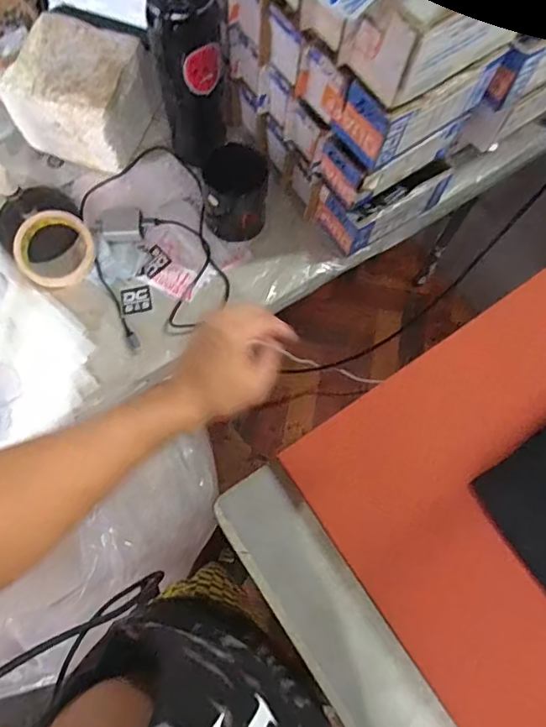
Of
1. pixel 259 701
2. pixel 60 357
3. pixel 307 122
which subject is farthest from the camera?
pixel 60 357

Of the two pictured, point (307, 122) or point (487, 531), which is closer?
point (487, 531)

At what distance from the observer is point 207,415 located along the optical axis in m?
0.438

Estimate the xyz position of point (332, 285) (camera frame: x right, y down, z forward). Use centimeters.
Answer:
(18.0, -23.9, 155.0)

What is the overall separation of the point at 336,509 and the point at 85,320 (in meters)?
0.405

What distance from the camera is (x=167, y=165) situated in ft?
2.369

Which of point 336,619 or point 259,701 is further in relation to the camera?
point 336,619

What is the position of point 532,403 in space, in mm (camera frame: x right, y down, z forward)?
(245, 38, 479)

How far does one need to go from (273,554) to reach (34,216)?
52.0 cm

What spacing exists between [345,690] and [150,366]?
39.7 centimetres

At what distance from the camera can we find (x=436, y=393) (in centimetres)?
49.6

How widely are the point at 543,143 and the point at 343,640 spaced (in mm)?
729

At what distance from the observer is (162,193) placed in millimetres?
705

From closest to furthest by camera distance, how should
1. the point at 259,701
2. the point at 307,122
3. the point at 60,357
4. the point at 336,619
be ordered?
1. the point at 259,701
2. the point at 336,619
3. the point at 307,122
4. the point at 60,357

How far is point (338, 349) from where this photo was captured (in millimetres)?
1563

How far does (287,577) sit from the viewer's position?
0.457m

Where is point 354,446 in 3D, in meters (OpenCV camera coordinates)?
(0.077, 0.079, 0.484)

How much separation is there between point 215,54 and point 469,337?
418 mm

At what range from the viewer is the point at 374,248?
2.299 ft

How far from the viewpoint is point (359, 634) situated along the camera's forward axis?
1.437ft

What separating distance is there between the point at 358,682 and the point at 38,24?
819 mm

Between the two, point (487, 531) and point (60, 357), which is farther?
point (60, 357)

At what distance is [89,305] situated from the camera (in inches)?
26.27
